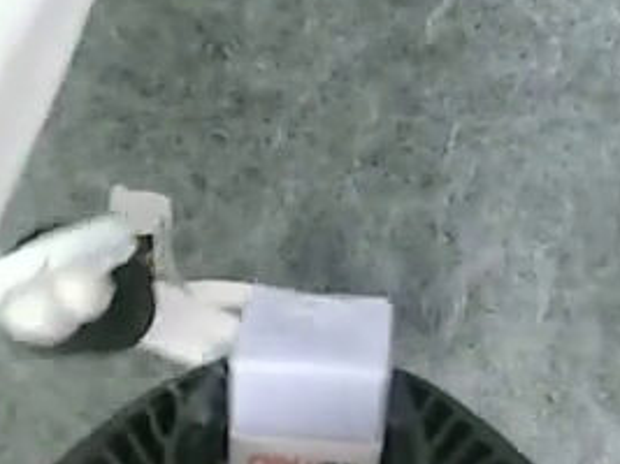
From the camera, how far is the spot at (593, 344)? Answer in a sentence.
It's 9.8 inches away.
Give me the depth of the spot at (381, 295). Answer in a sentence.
I'd estimate 10.1 inches.
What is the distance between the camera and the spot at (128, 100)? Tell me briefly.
Close to 10.7 inches.
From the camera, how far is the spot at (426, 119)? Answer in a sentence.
I'd estimate 10.2 inches.
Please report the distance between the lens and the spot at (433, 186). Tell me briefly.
Close to 10.1 inches.
